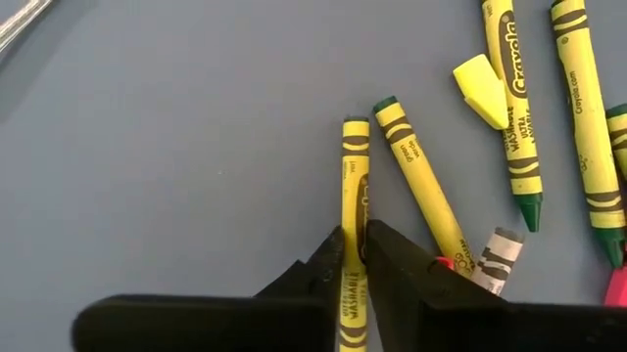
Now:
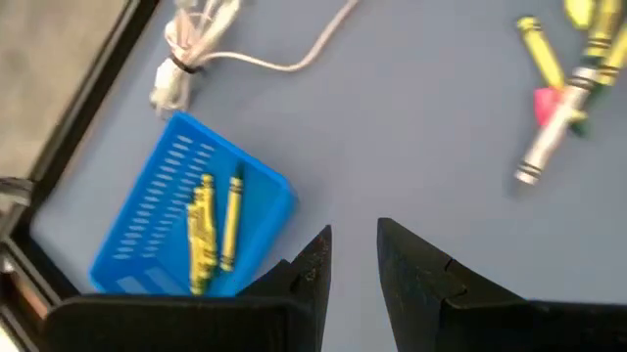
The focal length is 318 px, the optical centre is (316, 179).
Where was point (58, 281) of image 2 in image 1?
out of view
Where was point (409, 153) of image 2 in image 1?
out of view
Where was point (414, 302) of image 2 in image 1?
on the gripper
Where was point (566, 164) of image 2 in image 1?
out of view
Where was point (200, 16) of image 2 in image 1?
out of view
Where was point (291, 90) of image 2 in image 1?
out of view
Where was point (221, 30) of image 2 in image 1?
out of view
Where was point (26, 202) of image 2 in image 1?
out of view
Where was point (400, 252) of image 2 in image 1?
on the gripper
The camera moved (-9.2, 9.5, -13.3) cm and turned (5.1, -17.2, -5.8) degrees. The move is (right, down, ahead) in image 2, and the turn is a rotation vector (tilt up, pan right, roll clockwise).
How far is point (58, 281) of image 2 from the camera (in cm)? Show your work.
In image 1: out of view, so can't triangulate
Estimated depth ≈ 31.8 cm
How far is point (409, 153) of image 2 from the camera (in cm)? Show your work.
In image 1: out of view, so can't triangulate
Estimated depth ≈ 23.7 cm
